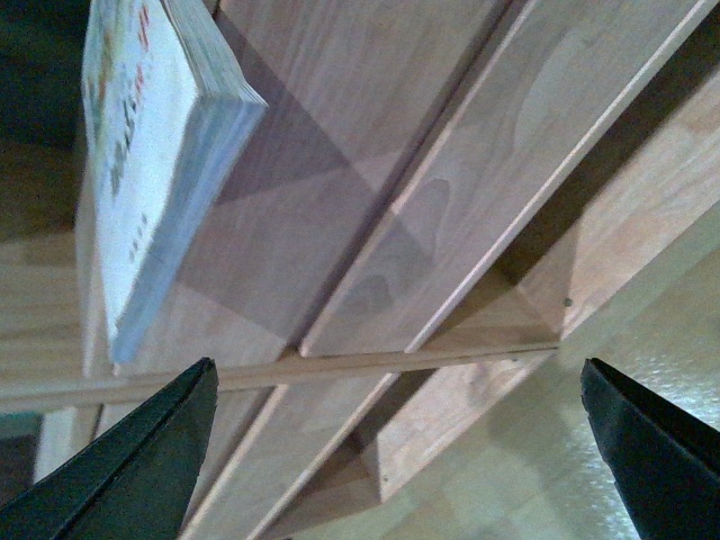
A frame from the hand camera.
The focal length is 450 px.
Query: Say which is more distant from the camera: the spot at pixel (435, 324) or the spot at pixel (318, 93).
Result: The spot at pixel (435, 324) sits farther back.
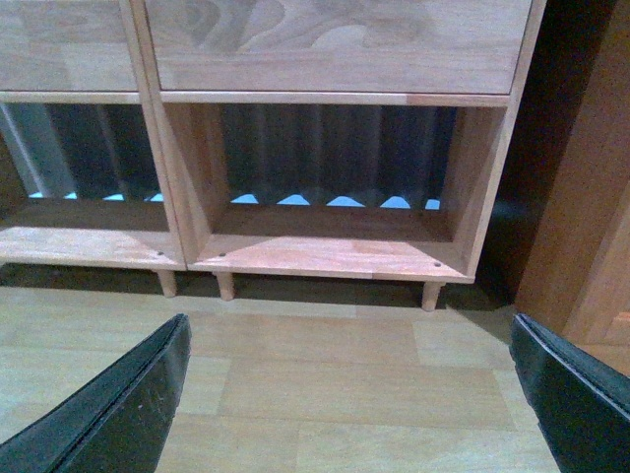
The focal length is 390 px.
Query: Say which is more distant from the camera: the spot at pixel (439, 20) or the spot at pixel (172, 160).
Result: The spot at pixel (172, 160) sits farther back.
